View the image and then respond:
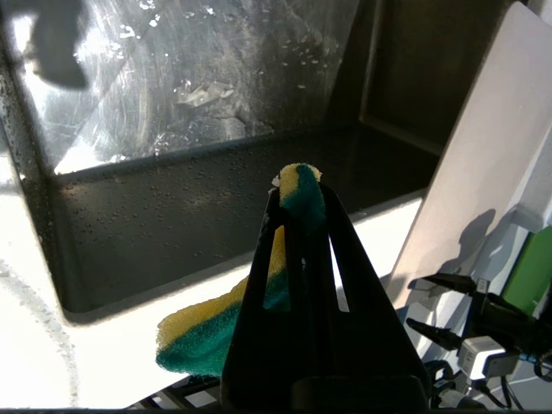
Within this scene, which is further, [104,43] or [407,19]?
[407,19]

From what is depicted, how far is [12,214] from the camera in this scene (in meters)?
0.195

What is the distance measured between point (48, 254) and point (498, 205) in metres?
0.604

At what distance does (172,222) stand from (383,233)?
22.4 centimetres

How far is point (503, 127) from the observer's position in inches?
18.67

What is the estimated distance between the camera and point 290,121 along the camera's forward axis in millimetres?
555

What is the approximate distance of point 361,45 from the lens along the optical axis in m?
0.579

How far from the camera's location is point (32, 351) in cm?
23.3

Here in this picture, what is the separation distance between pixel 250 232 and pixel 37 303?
18.3cm

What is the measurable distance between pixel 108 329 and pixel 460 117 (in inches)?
15.62

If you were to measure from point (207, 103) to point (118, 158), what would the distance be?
0.128 m

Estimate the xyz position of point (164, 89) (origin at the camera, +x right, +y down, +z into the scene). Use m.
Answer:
(-0.129, -0.136, 0.432)

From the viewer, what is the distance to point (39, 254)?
0.698 ft

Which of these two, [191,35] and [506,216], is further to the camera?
[506,216]

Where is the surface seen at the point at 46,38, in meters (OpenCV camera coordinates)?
(-0.218, -0.160, 0.351)

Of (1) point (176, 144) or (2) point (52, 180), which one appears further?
(1) point (176, 144)

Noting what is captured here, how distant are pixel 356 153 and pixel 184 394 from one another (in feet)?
1.575

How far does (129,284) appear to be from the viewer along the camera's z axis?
0.286 metres

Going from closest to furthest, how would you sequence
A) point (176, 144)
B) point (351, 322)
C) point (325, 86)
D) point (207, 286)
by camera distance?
point (351, 322), point (207, 286), point (176, 144), point (325, 86)

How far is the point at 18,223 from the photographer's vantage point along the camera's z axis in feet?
0.651

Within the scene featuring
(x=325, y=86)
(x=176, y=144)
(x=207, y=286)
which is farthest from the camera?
(x=325, y=86)

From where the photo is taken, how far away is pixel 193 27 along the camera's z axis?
43.2cm

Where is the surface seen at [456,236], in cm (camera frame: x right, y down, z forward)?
(25.7, 4.1, 53.4)
